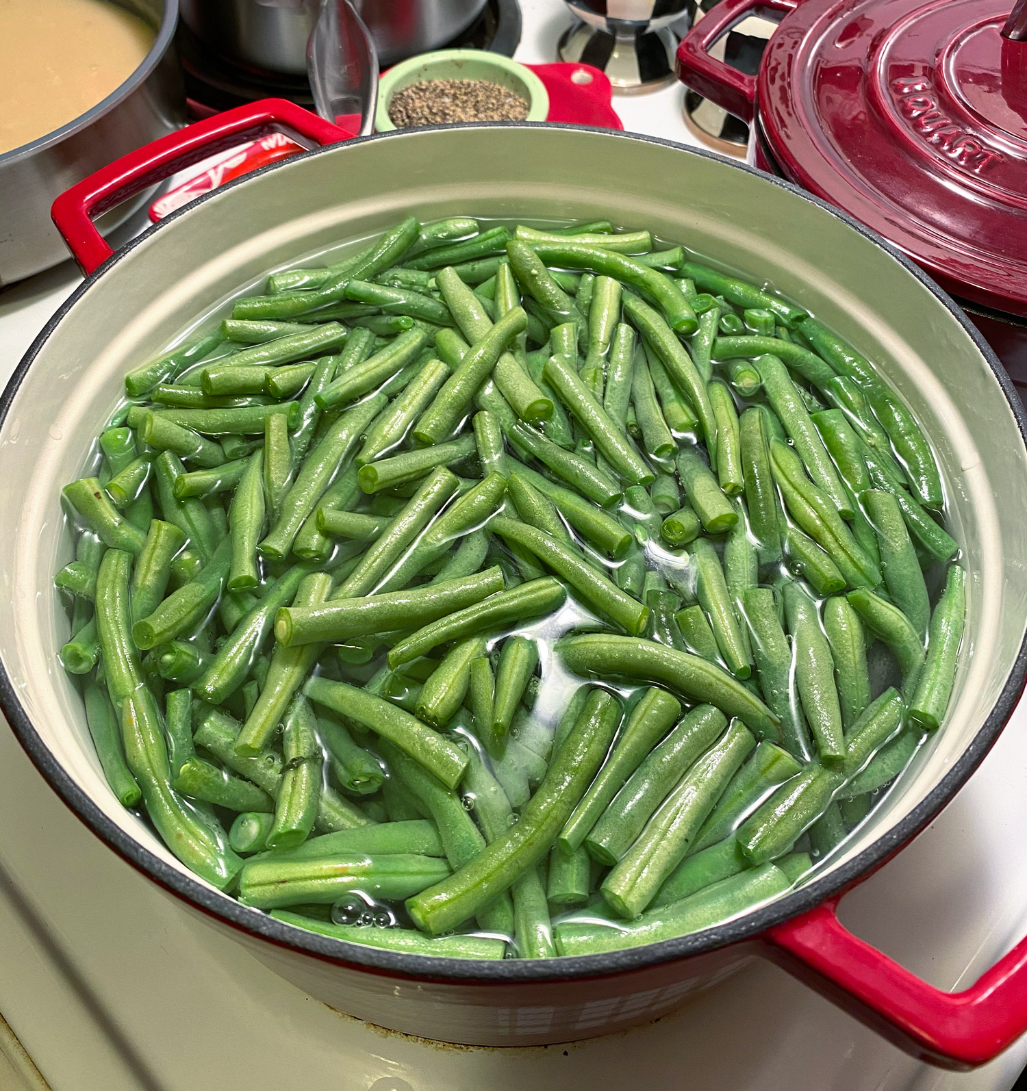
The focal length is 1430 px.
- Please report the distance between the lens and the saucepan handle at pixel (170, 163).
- 48.2 centimetres
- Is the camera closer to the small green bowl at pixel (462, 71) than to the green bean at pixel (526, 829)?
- no
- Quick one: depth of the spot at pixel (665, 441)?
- 46.0 centimetres
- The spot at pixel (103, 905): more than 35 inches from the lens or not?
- no
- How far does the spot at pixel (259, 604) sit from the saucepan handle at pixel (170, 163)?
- 16.0 centimetres
